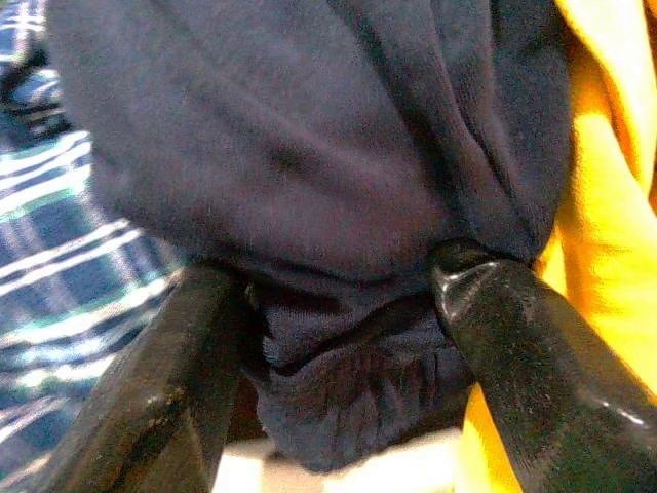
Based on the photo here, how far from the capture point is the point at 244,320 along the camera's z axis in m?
0.08

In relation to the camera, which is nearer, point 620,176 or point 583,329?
point 583,329

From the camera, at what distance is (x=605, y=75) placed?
84 millimetres

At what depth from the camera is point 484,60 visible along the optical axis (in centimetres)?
7.8

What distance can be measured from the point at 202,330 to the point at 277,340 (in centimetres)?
2.7

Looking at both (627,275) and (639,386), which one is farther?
(627,275)

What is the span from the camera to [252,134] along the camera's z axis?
0.08m

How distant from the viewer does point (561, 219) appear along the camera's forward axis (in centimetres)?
9.8

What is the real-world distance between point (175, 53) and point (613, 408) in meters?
0.09

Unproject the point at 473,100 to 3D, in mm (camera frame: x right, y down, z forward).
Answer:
(27, -29, 80)

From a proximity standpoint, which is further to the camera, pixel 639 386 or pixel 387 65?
pixel 387 65

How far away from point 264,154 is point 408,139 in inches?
1.12

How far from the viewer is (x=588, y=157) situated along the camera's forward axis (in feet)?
0.29

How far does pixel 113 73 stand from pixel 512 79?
0.08m

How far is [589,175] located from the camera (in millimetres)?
91

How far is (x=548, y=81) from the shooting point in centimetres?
8.5

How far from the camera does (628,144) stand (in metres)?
0.09

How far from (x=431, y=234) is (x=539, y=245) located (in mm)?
24

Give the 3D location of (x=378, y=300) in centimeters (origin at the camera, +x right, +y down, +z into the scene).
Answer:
(1.0, 1.2, 9.8)

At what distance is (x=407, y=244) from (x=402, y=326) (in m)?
0.03

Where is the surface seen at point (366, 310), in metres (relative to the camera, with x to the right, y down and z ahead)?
(0.008, 0.015, 0.098)
